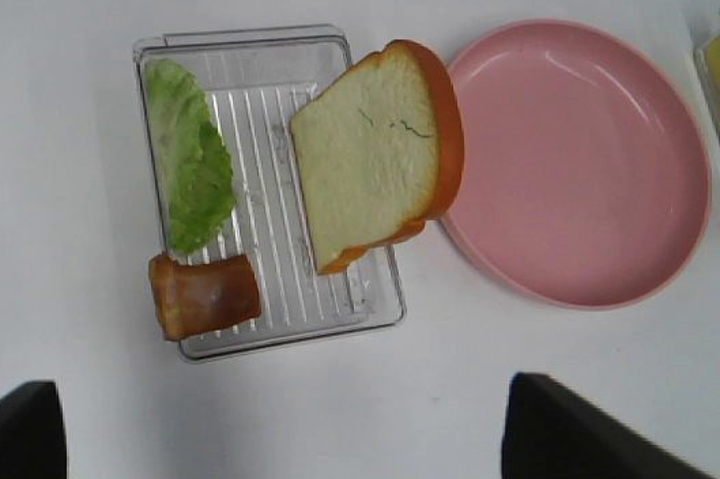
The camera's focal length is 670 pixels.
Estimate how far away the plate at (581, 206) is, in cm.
48.6
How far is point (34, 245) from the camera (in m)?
0.40
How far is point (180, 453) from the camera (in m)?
0.39
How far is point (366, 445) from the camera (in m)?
0.41
